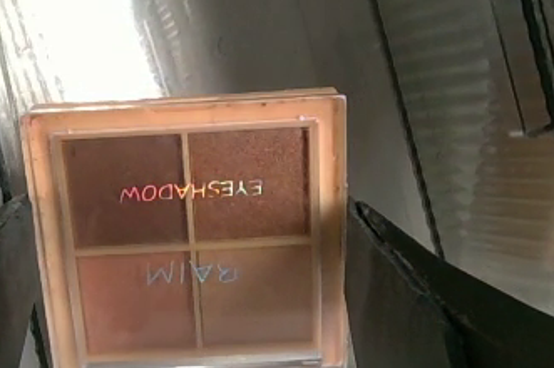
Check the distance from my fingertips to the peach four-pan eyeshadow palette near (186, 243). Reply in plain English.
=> 0.007 m, roughly.
